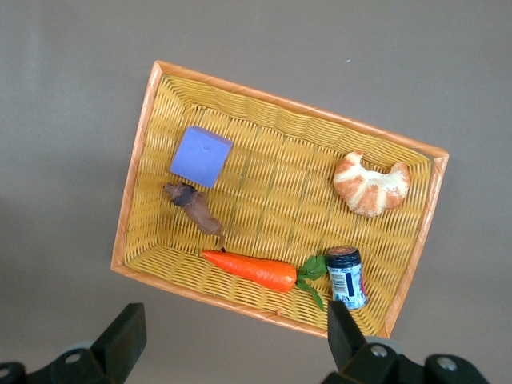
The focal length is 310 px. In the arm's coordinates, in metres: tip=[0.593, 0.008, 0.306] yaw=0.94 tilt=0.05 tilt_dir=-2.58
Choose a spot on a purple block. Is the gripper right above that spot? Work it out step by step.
Purple block: pixel (202, 155)
Where the gripper would land: (259, 213)
Error right in the image ~ -0.069 m
Error up in the image ~ 0.086 m
Image right, in the arm's axes = (cos(yaw), sin(yaw)) = (cos(0.94), sin(0.94)) = (0.590, 0.808)
Image up, in the arm's axes = (-sin(yaw), cos(yaw)) = (-0.808, 0.590)
Move = error right * image right + error up * image up = -0.069 * (0.590, 0.808) + 0.086 * (-0.808, 0.590) = (-0.110, -0.005) m
Target = tip + move = (0.593, 0.008) + (-0.110, -0.005) = (0.483, 0.003) m
Distance to move = sqrt((-0.110)**2 + (-0.005)**2) = 0.110 m
Lined up (within 0.02 m)? 0.110 >= 0.02, so no
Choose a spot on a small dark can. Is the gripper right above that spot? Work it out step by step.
Small dark can: pixel (344, 259)
Where the gripper would land: (259, 213)
Error right in the image ~ 0.118 m
Error up in the image ~ -0.058 m
Image right, in the arm's axes = (cos(yaw), sin(yaw)) = (cos(0.94), sin(0.94)) = (0.590, 0.808)
Image up, in the arm's axes = (-sin(yaw), cos(yaw)) = (-0.808, 0.590)
Move = error right * image right + error up * image up = 0.118 * (0.590, 0.808) + (-0.058) * (-0.808, 0.590) = (0.116, 0.061) m
Target = tip + move = (0.593, 0.008) + (0.116, 0.061) = (0.709, 0.069) m
Distance to move = sqrt(0.116**2 + 0.061**2) = 0.131 m
Lined up (within 0.02 m)? 0.131 >= 0.02, so no
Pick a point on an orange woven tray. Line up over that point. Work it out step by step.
Orange woven tray: pixel (278, 207)
Where the gripper would land: (259, 213)
Error right in the image ~ 0.028 m
Error up in the image ~ 0.009 m
Image right, in the arm's axes = (cos(yaw), sin(yaw)) = (cos(0.94), sin(0.94)) = (0.590, 0.808)
Image up, in the arm's axes = (-sin(yaw), cos(yaw)) = (-0.808, 0.590)
Move = error right * image right + error up * image up = 0.028 * (0.590, 0.808) + 0.009 * (-0.808, 0.590) = (0.009, 0.028) m
Target = tip + move = (0.593, 0.008) + (0.009, 0.028) = (0.602, 0.036) m
Distance to move = sqrt(0.009**2 + 0.028**2) = 0.029 m
Lined up before the move (within 0.02 m)? 0.029 >= 0.02, so no
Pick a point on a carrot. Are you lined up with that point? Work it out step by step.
Carrot: pixel (278, 276)
Where the gripper would land: (259, 213)
Error right in the image ~ 0.027 m
Error up in the image ~ -0.084 m
Image right, in the arm's axes = (cos(yaw), sin(yaw)) = (cos(0.94), sin(0.94)) = (0.590, 0.808)
Image up, in the arm's axes = (-sin(yaw), cos(yaw)) = (-0.808, 0.590)
Move = error right * image right + error up * image up = 0.027 * (0.590, 0.808) + (-0.084) * (-0.808, 0.590) = (0.084, -0.028) m
Target = tip + move = (0.593, 0.008) + (0.084, -0.028) = (0.677, -0.020) m
Distance to move = sqrt(0.084**2 + (-0.028)**2) = 0.089 m
Lined up (within 0.02 m)? 0.089 >= 0.02, so no
